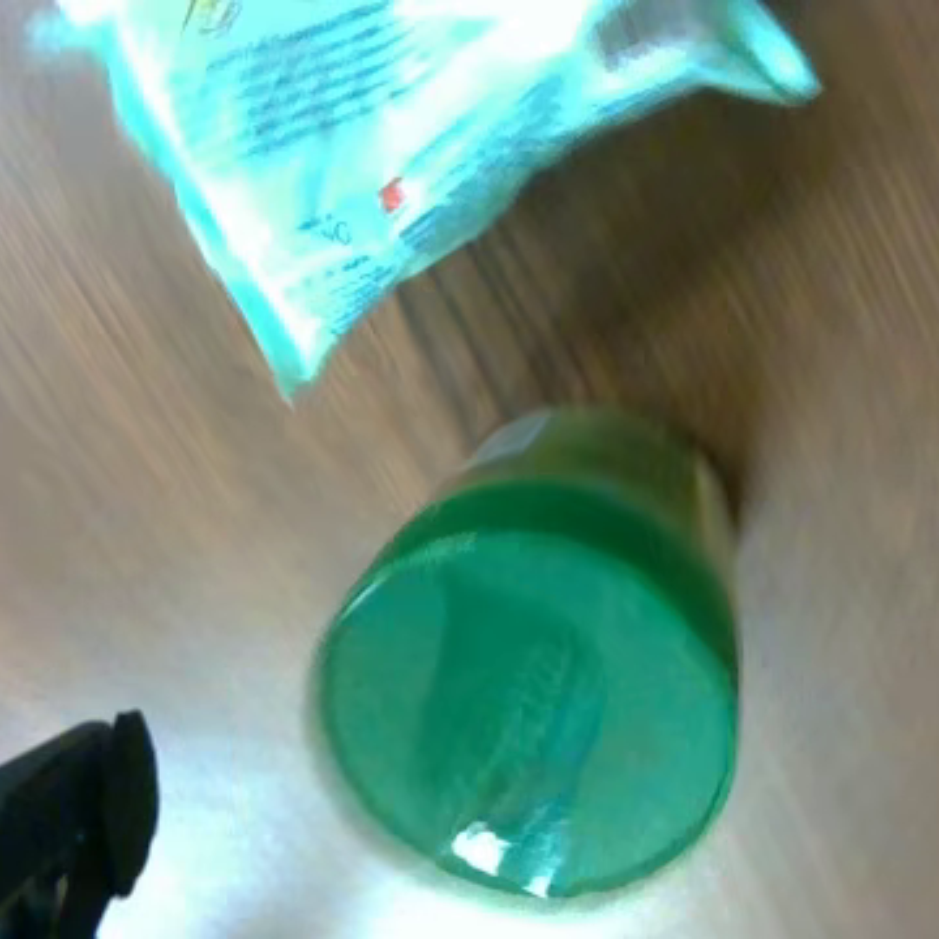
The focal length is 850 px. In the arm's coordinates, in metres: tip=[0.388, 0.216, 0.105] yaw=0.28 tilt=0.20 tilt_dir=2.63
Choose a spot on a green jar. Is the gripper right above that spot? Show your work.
Green jar: at (528, 679)
Where the gripper would land: (582, 648)
Gap right in the image ~ -0.008 m
Gap up in the image ~ -0.006 m
Image right, in the arm's axes = (cos(yaw), sin(yaw)) = (cos(0.28), sin(0.28)) = (0.961, 0.276)
Image up, in the arm's axes = (-sin(yaw), cos(yaw)) = (-0.276, 0.961)
Move = gap right * image right + gap up * image up = -0.008 * (0.961, 0.276) + (-0.006) * (-0.276, 0.961) = (-0.006, -0.008) m
Goal = tip + move = (0.388, 0.216) + (-0.006, -0.008) = (0.382, 0.208) m
Distance to move = sqrt((-0.006)**2 + (-0.008)**2) = 0.010 m
Lined up (within 0.02 m)? 0.010 < 0.02, so yes
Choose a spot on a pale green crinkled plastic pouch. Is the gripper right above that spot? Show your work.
Pale green crinkled plastic pouch: at (348, 121)
Where the gripper would land: (582, 648)
Gap right in the image ~ -0.047 m
Gap up in the image ~ 0.076 m
Image right, in the arm's axes = (cos(yaw), sin(yaw)) = (cos(0.28), sin(0.28)) = (0.961, 0.276)
Image up, in the arm's axes = (-sin(yaw), cos(yaw)) = (-0.276, 0.961)
Move = gap right * image right + gap up * image up = -0.047 * (0.961, 0.276) + 0.076 * (-0.276, 0.961) = (-0.066, 0.060) m
Goal = tip + move = (0.388, 0.216) + (-0.066, 0.060) = (0.322, 0.276) m
Distance to move = sqrt((-0.066)**2 + 0.060**2) = 0.089 m
Lined up (within 0.02 m)? 0.089 >= 0.02, so no
